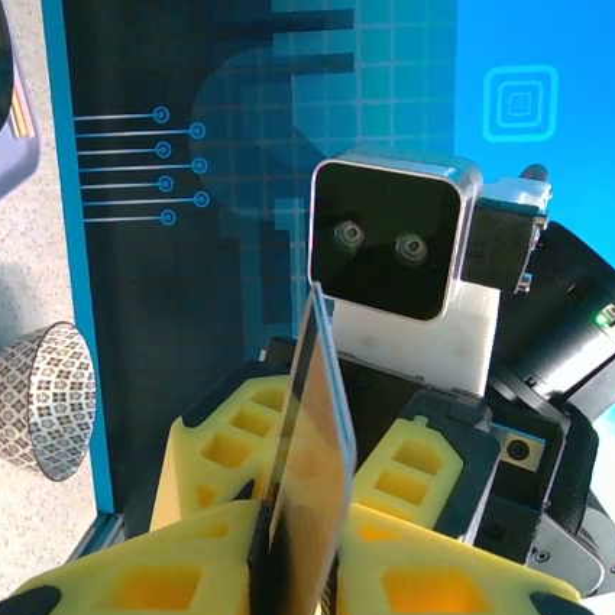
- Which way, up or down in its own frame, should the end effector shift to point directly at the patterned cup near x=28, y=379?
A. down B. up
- A
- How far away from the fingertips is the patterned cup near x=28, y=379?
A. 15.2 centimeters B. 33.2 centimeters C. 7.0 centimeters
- B
